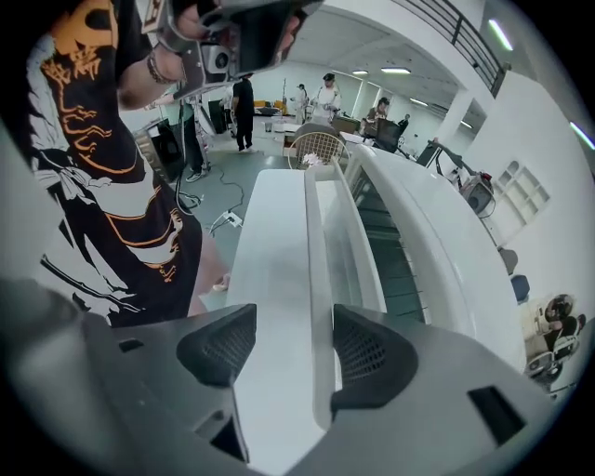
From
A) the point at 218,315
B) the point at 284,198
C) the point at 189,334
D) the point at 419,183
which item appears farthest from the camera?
the point at 284,198

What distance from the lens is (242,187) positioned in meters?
1.532

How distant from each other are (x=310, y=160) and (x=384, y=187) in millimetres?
1109

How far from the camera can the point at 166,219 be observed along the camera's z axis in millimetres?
213

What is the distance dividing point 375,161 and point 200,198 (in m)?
1.710

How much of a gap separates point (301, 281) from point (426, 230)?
0.286 m

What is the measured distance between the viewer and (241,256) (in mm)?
355

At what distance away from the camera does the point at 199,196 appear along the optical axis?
137.5 centimetres

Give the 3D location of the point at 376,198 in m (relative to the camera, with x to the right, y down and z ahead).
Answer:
(0.172, -0.078, 0.272)

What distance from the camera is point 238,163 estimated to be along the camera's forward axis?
1867 mm

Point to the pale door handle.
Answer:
(316, 278)

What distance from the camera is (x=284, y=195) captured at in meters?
0.514

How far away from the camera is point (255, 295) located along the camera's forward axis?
0.997 ft

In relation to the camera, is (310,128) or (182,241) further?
(310,128)

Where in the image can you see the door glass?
[391, 250]

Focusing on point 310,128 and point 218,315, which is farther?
point 310,128

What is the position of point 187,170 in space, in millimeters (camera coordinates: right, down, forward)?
(-1631, -960, 1654)

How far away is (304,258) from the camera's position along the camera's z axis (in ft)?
1.227

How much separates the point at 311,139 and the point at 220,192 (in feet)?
3.707
